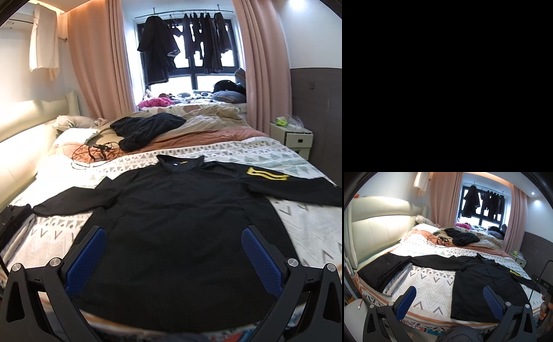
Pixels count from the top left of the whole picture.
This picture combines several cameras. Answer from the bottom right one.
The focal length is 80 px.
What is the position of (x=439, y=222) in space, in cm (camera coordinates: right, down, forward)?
(-20.9, -88.5, 160.6)

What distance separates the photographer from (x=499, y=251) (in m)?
1.08

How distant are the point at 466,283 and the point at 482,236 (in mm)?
1339

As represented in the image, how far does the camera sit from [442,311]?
0.27 metres

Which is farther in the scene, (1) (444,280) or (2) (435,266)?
(2) (435,266)

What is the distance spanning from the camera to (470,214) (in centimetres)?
175.5

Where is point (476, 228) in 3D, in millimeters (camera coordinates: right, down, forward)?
(774, -972, 2000)

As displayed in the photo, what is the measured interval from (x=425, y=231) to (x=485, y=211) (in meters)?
2.20

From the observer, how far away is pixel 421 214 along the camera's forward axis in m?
1.45

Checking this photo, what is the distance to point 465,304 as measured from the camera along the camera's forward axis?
30.2cm

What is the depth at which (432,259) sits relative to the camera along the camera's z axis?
0.61 meters

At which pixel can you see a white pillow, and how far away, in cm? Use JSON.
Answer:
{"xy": [425, 228], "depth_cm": 107.9}

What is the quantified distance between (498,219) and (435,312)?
304.9cm

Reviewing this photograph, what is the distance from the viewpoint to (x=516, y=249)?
152.3 cm

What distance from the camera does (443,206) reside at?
55.32 inches

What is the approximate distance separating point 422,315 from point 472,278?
0.35 meters

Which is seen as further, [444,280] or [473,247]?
[473,247]

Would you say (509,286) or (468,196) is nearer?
(509,286)
